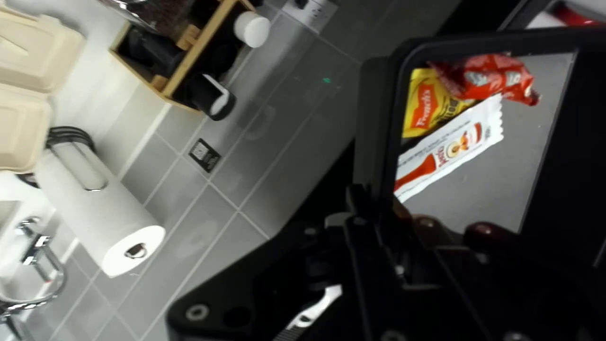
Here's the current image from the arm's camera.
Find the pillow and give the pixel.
I can't find the pillow in this picture.
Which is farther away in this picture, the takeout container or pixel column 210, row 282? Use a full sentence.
Between the takeout container and pixel column 210, row 282, the object deeper in the scene is the takeout container.
